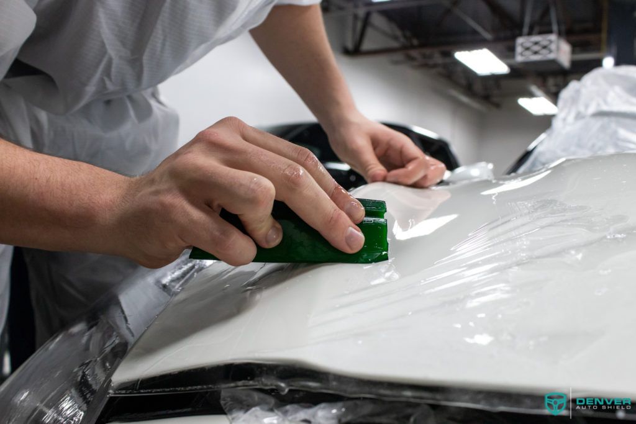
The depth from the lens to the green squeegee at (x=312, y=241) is 47.1 centimetres.
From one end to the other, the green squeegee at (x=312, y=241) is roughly 12.2 centimetres.
